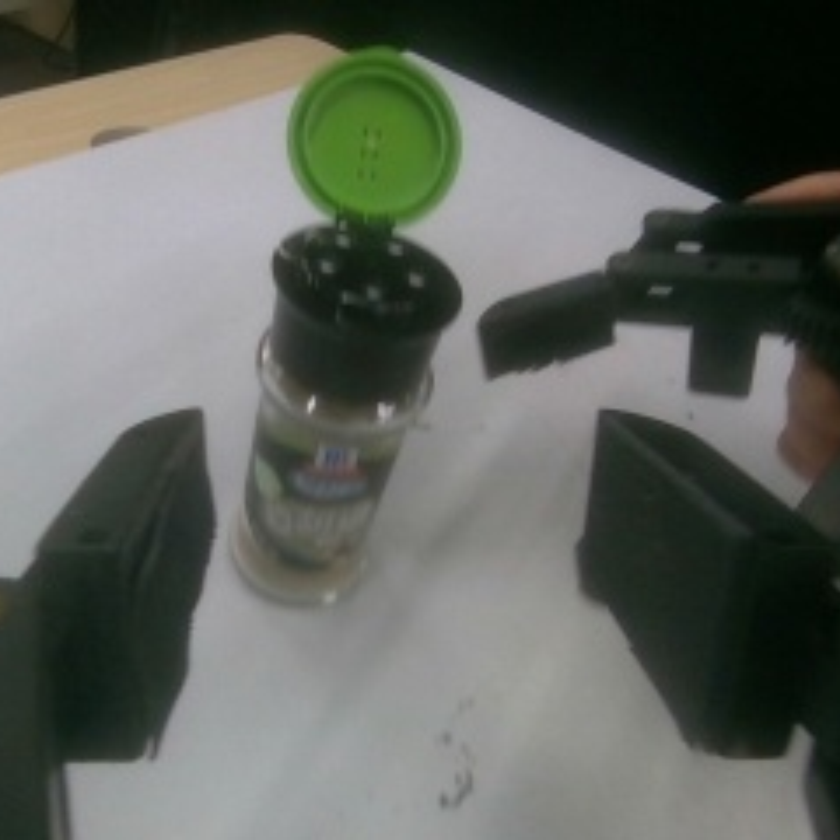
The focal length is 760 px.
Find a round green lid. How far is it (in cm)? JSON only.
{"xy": [372, 127], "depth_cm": 17.3}
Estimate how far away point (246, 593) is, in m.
0.222
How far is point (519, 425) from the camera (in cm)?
29.8
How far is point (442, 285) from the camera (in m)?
0.160
